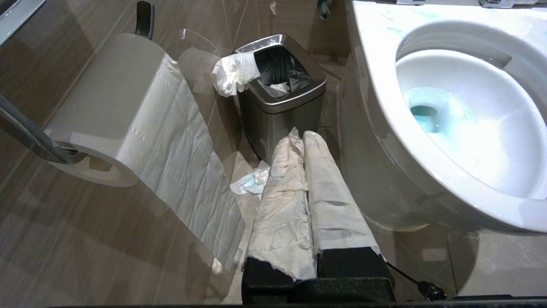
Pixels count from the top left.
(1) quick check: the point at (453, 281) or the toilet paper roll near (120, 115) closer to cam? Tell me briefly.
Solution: The toilet paper roll near (120, 115) is nearer the lens.
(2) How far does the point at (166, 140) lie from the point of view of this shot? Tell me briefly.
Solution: Its depth is about 23.6 centimeters.
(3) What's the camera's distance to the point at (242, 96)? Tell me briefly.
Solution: Looks like 67.7 centimeters.
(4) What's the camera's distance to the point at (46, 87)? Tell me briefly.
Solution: The point at (46, 87) sits about 22.2 centimeters away.
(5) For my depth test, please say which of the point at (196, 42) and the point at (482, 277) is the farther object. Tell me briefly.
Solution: The point at (482, 277), I'd say.
